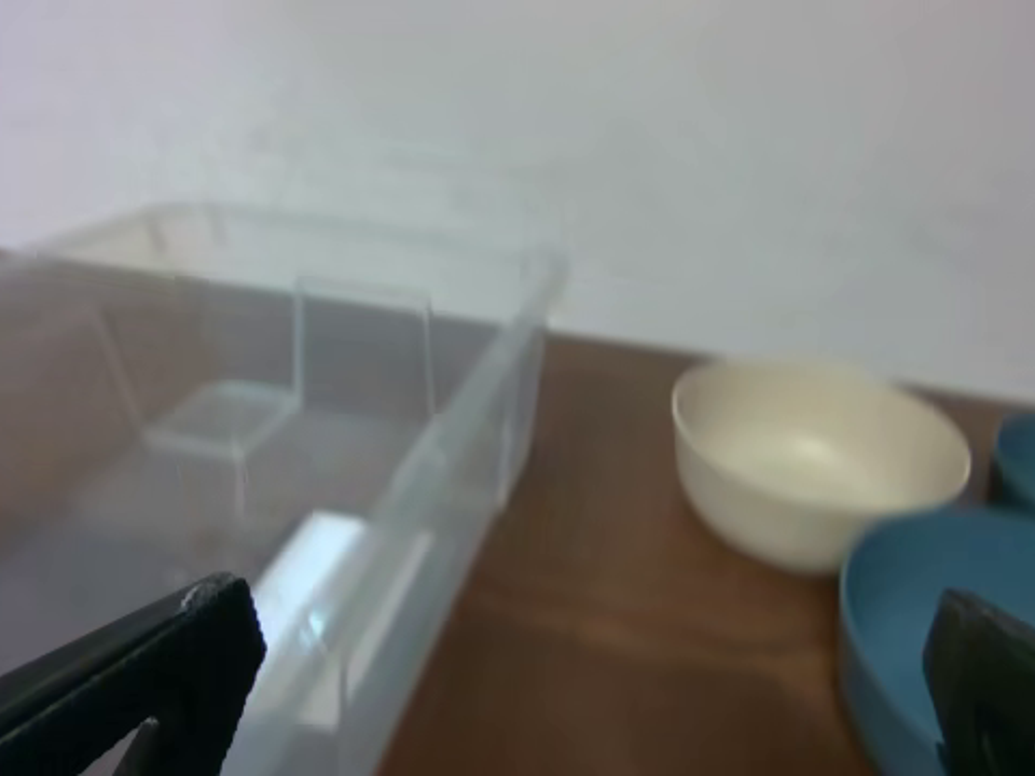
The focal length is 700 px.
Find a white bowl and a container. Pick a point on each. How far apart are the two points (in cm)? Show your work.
White bowl: at (820, 453), depth ≈ 47.8 cm
Container: at (216, 386), depth ≈ 48.1 cm
Difference in the image plane ≈ 41.8 cm
Depth difference = 48.1 - 47.8 = 0.3 cm
Straight-line distance = √(difference in the image plane² + depth difference²) = √(41.8² + 0.3²) = 41.8 cm
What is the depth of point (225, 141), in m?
0.601
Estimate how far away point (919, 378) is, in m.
0.593
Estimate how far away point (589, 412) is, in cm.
52.4
